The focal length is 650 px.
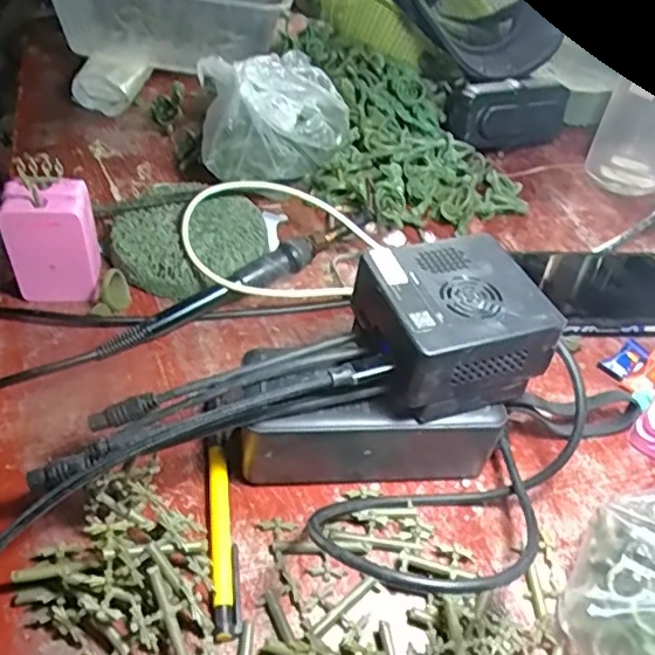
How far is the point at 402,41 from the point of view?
0.65 metres

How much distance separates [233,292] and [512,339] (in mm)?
200

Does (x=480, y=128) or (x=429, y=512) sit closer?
(x=429, y=512)

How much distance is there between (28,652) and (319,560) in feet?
0.43

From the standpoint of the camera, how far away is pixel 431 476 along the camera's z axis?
0.35 m

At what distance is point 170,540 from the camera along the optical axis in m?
0.29

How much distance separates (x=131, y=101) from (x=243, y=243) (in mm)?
269

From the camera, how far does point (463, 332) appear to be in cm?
29.1

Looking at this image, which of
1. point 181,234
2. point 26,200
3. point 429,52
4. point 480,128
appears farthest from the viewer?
point 429,52

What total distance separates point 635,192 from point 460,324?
382mm

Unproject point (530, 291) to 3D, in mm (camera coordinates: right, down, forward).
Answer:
(97, -17, 313)

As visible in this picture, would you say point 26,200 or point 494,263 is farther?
point 26,200

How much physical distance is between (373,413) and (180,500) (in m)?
0.11

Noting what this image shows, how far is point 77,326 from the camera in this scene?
0.41m

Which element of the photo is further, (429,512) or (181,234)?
(181,234)

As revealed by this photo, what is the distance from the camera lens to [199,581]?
290 mm

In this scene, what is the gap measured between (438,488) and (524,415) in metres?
0.08

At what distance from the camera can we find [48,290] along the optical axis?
1.390ft

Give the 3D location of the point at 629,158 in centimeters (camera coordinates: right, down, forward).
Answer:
(27.5, -15.4, 59.6)

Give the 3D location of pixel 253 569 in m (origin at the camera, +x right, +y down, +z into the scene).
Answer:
(-0.035, 0.114, 0.309)

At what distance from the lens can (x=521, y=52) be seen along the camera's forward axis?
598 mm

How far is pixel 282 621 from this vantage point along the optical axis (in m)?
0.29

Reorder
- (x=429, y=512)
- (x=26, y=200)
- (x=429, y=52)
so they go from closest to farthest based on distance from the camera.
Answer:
1. (x=429, y=512)
2. (x=26, y=200)
3. (x=429, y=52)
